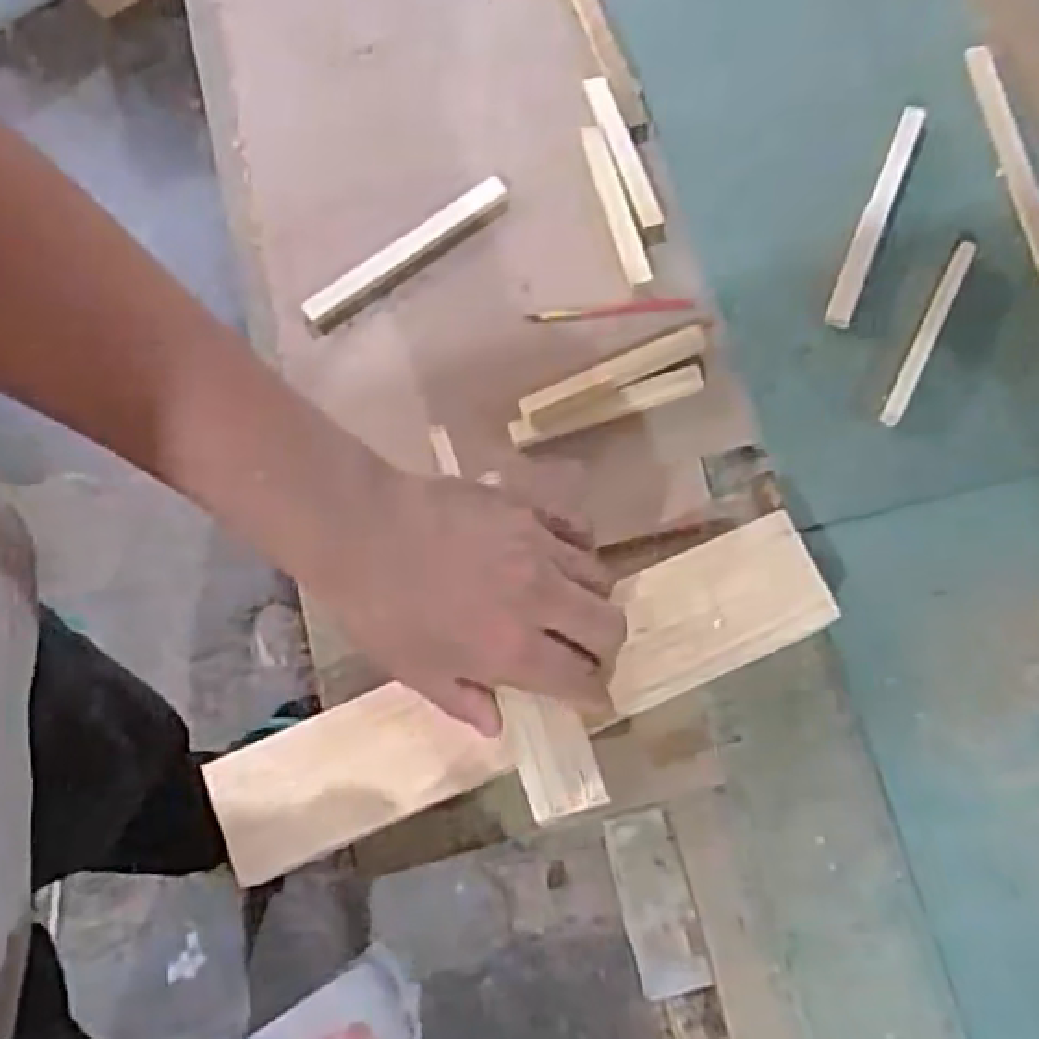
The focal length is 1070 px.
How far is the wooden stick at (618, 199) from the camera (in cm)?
61.1
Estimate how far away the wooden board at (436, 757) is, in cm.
51.9
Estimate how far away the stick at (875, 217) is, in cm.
59.8
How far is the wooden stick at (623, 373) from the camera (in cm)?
58.2
